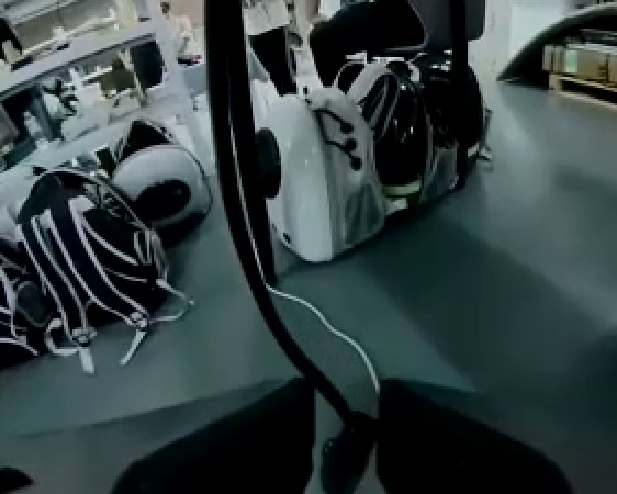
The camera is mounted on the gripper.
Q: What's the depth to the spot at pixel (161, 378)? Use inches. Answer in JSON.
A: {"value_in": 27.6}
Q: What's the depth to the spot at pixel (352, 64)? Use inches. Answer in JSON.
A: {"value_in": 30.5}
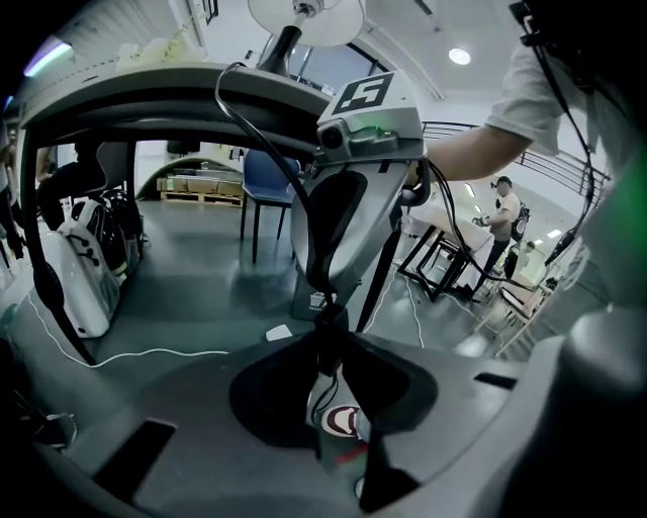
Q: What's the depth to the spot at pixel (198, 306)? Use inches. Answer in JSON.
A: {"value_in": 21.7}
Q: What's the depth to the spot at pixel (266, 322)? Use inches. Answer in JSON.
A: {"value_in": 24.5}
